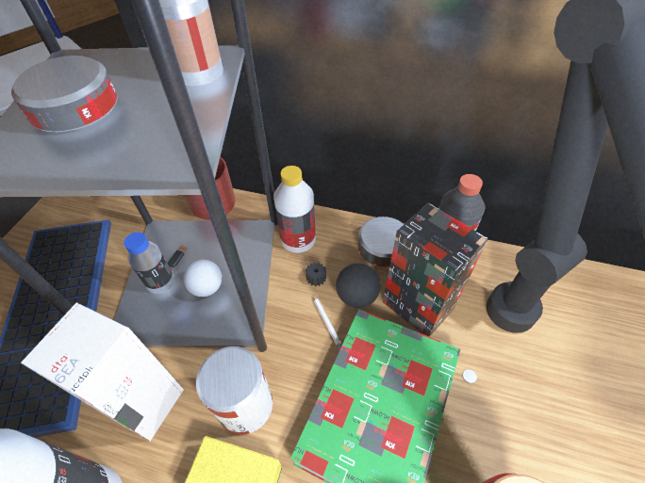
What's the range from the camera to the surface at [420, 429]? No need to be exact.
=> about 0.48 m
Which is at a greater distance from the camera, the can seen at [235, 390] or the keyboard seen at [29, 321]?
=> the keyboard
From the surface at [383, 118], how far is the can seen at [235, 390]? No need to be exact.
=> about 0.69 m
i need the depth for the surface at [355, 249]
No need to be exact.
=> about 0.69 m
Okay, the surface at [102, 182] versus the ball seen at [202, 278]: which one's closer to the camera?
=> the surface at [102, 182]
Which one is farther, camera-wise: the bottle seen at [148, 264] or the surface at [77, 482]?
=> the bottle seen at [148, 264]
Find out if the surface at [223, 353] is farther than 0.7 m from the camera
(Y/N)
=> N
Let me know whether the surface at [345, 116] is farther from the camera than 0.46 m. (Y/N)
=> Y
